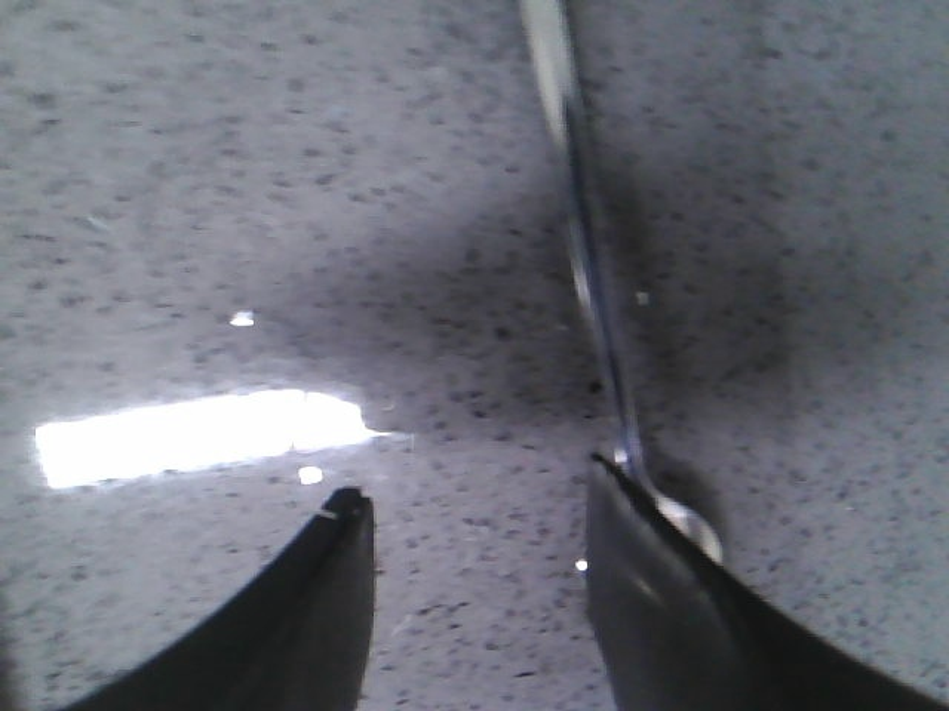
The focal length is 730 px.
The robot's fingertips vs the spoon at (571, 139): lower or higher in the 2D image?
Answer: lower
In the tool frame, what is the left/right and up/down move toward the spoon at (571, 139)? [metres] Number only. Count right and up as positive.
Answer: [0.020, 0.054]
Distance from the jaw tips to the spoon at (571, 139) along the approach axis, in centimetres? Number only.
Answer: 7.7
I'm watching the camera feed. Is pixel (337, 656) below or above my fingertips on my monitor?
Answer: below
